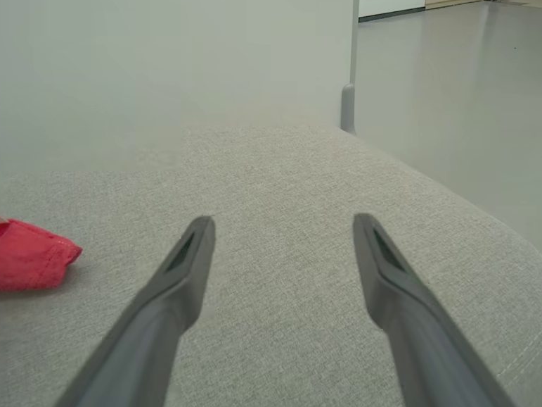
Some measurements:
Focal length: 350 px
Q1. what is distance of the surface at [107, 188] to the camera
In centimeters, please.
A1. 34.8 cm.

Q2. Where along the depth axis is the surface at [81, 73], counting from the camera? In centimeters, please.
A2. 67.7 cm.

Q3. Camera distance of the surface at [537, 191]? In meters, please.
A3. 1.072 m.

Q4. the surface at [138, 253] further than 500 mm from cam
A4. Nope.

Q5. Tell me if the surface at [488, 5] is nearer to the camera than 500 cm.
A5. Yep.

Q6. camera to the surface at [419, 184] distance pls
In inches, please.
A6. 13.6 in.

